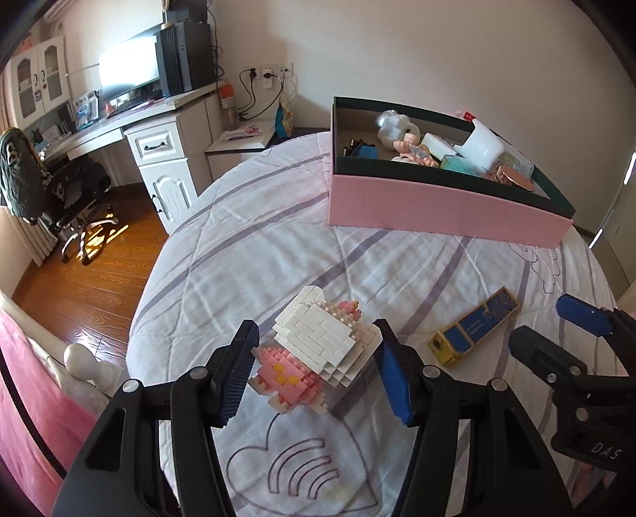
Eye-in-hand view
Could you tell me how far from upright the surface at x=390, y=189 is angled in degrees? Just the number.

2

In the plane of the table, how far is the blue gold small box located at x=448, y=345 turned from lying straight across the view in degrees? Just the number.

22

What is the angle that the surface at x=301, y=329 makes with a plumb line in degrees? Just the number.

74

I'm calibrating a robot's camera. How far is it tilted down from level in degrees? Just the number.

48

